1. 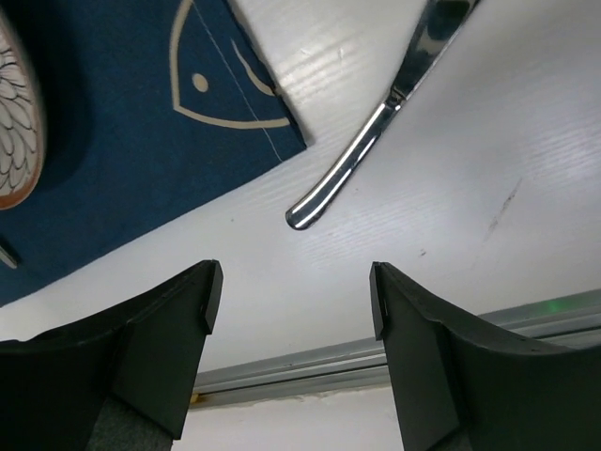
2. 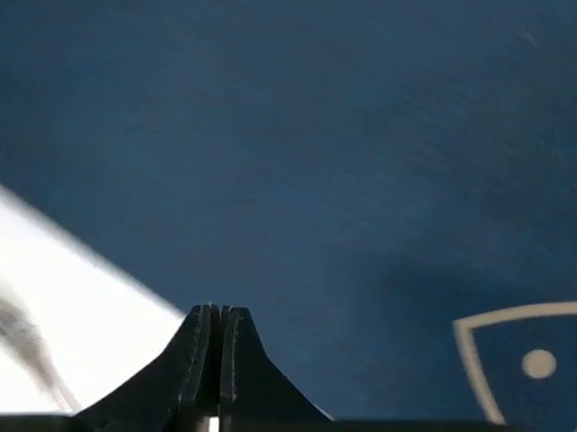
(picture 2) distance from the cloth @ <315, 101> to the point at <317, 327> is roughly 9.6 centimeters
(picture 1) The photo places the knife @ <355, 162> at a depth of 22.9 centimeters.
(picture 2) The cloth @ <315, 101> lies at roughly 22.5 centimeters from the camera.
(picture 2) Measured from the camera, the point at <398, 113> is 21.5 centimeters away.
